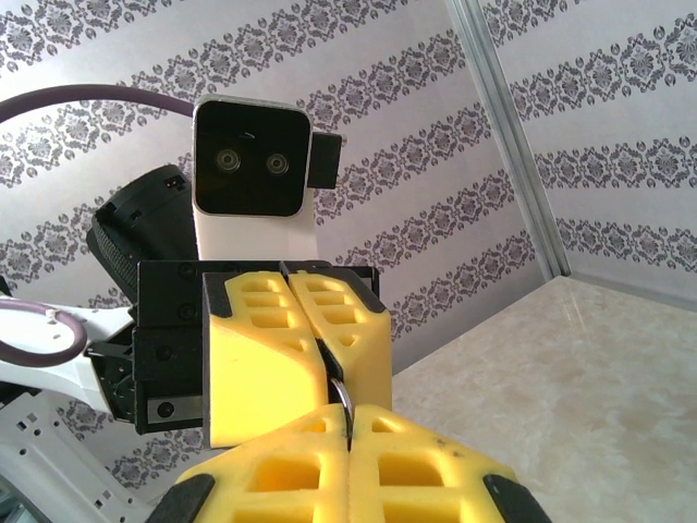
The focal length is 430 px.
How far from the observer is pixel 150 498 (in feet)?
2.52

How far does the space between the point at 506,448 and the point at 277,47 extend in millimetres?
679

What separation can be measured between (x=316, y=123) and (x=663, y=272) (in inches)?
23.72

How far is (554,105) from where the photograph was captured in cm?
69.0

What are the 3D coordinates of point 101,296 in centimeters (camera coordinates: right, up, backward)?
(-40.3, -5.0, -69.4)

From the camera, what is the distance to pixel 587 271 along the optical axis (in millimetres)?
820

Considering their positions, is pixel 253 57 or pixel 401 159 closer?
pixel 253 57

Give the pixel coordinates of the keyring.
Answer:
[344, 394]

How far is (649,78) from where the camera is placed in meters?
0.53

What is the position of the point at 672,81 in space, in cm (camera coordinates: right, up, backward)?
(38.8, 22.1, -50.8)

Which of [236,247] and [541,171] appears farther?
[541,171]

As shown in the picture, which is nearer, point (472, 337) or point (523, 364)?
point (523, 364)

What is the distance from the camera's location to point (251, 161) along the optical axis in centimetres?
16.5

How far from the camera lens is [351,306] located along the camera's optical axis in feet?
0.43

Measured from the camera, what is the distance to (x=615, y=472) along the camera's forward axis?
438 mm

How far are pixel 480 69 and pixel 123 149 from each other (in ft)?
2.04

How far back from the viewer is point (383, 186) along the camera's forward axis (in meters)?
0.78

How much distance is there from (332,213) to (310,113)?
172 mm
